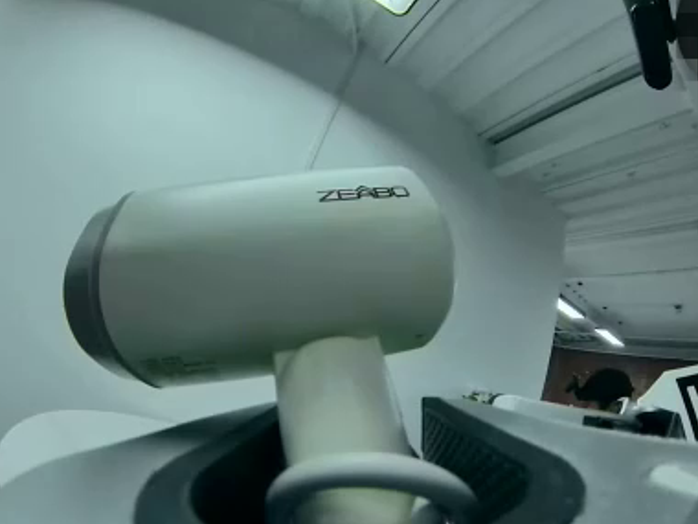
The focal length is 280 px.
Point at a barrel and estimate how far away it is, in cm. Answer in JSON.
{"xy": [259, 278], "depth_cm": 9.0}
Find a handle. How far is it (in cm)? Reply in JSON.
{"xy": [338, 434], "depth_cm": 7.6}
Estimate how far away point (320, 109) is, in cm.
107.8
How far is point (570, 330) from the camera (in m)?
3.056
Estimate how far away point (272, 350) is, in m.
0.096
